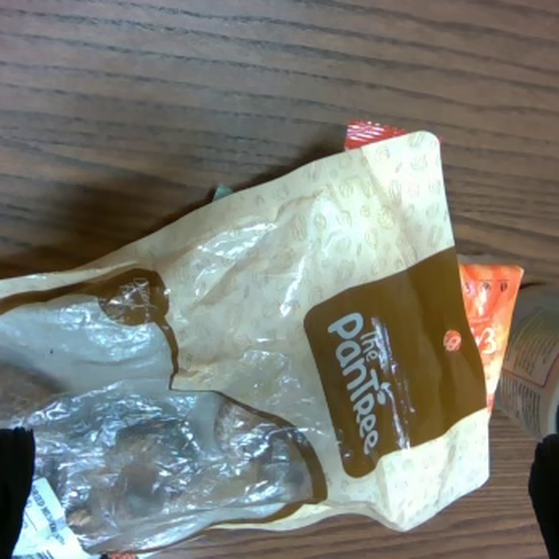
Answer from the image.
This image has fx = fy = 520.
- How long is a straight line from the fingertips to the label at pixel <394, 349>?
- 9.6 cm
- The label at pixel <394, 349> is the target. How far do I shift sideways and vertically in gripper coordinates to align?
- Right: 3.8 cm and down: 3.1 cm
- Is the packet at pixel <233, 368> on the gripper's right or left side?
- Left
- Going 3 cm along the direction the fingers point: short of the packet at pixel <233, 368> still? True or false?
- True
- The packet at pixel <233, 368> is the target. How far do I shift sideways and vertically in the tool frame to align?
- Left: 1.7 cm and down: 3.1 cm
